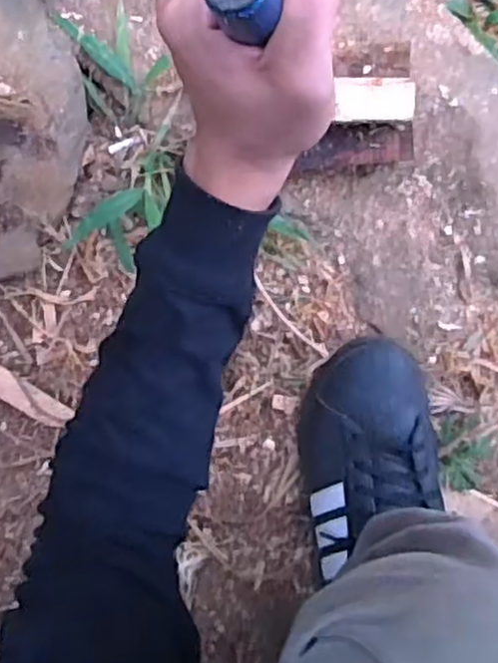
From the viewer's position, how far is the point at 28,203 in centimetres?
47.8

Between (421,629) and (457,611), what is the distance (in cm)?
1.2

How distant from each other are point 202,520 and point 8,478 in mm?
159

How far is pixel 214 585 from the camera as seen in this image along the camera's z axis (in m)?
0.62

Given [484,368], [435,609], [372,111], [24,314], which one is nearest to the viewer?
[435,609]

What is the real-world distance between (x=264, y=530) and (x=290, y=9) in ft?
1.57

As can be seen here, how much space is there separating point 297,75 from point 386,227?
0.30 m

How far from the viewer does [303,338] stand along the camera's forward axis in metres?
0.57

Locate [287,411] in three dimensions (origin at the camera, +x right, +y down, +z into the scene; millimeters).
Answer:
(31, 62, 599)

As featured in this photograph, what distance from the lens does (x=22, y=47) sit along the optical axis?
441 mm

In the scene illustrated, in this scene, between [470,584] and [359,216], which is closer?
[470,584]

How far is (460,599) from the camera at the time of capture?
22.1 centimetres

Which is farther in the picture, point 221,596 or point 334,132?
point 221,596

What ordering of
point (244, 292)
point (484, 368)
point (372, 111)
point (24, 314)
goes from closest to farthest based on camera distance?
1. point (244, 292)
2. point (372, 111)
3. point (24, 314)
4. point (484, 368)

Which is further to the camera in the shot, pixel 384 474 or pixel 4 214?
pixel 384 474

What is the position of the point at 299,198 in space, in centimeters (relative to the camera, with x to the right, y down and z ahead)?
(3.8, -10.1, 52.9)

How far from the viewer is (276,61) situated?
0.26 meters

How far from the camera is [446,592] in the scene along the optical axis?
224 millimetres

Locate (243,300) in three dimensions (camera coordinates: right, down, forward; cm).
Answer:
(-0.3, -1.7, 36.5)

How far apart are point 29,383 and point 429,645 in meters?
0.40

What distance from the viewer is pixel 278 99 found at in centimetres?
26.6

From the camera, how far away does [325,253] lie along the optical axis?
54.8 cm

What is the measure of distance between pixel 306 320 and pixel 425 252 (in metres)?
0.11
